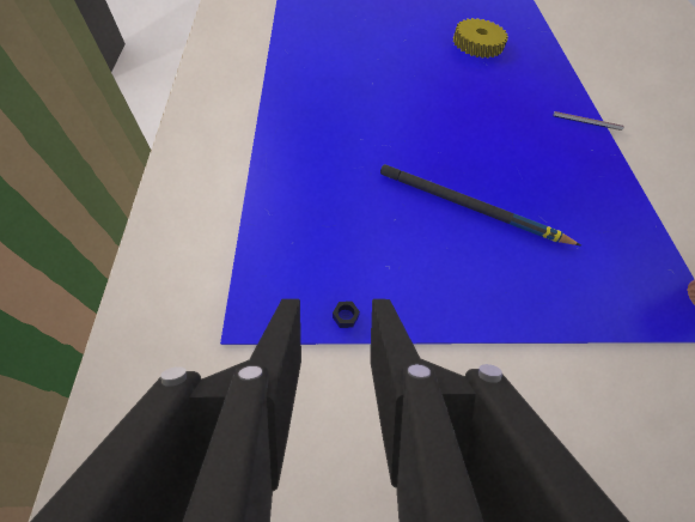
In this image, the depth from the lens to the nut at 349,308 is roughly 200 mm.
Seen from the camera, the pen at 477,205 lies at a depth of 241 mm.
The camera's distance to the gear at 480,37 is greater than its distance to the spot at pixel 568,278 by 126 mm.
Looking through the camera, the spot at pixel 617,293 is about 218 mm away.
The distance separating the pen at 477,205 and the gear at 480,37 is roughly 209 mm.
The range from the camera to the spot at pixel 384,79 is 322 mm.
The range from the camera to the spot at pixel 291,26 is 358 mm.
